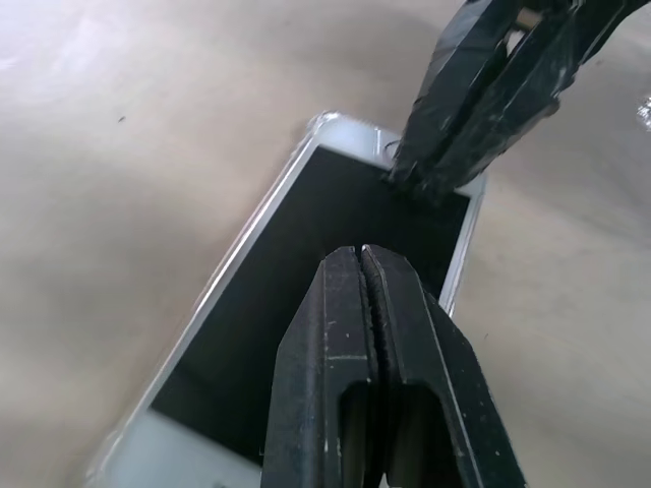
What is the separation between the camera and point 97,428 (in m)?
0.09

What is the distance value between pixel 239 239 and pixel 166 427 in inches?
2.08

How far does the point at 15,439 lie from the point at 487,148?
131 millimetres

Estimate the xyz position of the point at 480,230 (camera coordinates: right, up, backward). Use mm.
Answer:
(51, 5, -131)

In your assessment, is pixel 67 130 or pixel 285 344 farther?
pixel 67 130

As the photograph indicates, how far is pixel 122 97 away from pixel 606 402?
7.06 inches

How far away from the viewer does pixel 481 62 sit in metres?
0.10

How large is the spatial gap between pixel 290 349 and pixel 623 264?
0.13 metres

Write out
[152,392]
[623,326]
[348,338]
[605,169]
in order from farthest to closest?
1. [605,169]
2. [623,326]
3. [152,392]
4. [348,338]

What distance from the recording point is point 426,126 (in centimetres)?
10.7

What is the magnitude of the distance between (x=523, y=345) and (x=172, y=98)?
0.14 m

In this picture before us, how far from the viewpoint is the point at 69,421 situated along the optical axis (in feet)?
0.30

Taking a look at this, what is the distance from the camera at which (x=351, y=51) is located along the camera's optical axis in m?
0.17

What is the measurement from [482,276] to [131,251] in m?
0.10

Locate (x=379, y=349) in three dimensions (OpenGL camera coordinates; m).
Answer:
(0.008, -0.016, -0.061)

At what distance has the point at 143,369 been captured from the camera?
0.10 metres

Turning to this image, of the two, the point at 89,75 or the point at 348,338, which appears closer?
the point at 348,338

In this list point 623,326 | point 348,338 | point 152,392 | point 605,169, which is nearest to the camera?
point 348,338

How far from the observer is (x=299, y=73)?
0.16m

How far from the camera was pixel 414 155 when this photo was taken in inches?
4.44

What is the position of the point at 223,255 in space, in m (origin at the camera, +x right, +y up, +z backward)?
(-0.029, -0.003, -0.115)

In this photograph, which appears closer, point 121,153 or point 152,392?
point 152,392

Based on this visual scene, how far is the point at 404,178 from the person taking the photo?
4.83 inches
